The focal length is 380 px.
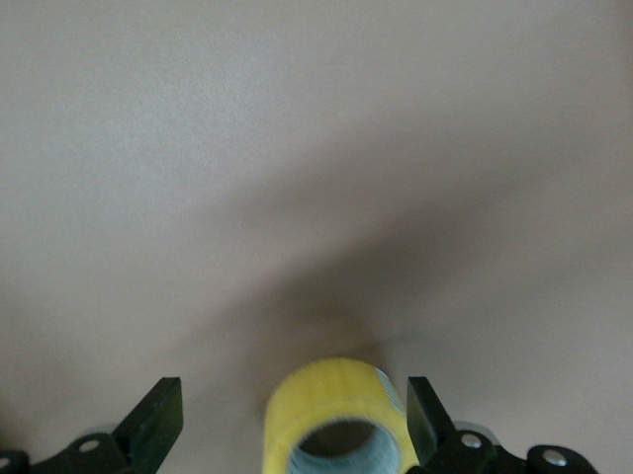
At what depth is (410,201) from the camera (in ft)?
0.88

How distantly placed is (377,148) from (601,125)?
0.545 ft

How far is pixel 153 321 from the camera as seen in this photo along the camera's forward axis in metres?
0.27

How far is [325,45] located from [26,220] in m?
0.22

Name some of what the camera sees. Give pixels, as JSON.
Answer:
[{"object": "tape", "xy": [336, 420]}]

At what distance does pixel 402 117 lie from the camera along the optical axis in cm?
25.4

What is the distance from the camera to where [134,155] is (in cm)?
24.0

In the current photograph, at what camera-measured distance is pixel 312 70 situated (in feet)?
0.79

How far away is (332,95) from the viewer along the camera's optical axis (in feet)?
0.81

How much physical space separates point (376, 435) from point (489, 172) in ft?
0.73

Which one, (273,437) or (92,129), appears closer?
(92,129)

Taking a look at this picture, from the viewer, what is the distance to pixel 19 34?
0.712 ft

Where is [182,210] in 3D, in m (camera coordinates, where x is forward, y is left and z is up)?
(0.252, 0.090, 0.020)

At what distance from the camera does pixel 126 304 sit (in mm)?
262

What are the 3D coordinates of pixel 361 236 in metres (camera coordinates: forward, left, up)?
(0.271, -0.030, 0.003)

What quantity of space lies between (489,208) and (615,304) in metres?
0.15

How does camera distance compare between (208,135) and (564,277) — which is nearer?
(208,135)
